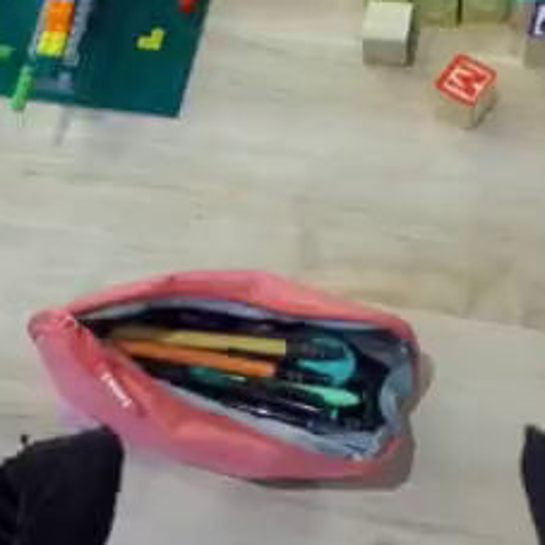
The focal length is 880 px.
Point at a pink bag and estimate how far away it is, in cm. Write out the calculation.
Location: (174, 421)
Edge pixels: (33, 320), (403, 412)
Size in pixels = √((403 − 33)² + (412 − 320)²) = 381 px
Actual size ≈ 21.2 cm
Distance = focal length × actual size ÷ size in pixels = 880 × 21.2 ÷ 381 = 49.0 cm
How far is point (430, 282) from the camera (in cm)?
55.8
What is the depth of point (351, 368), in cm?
52.3
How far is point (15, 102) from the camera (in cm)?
56.8
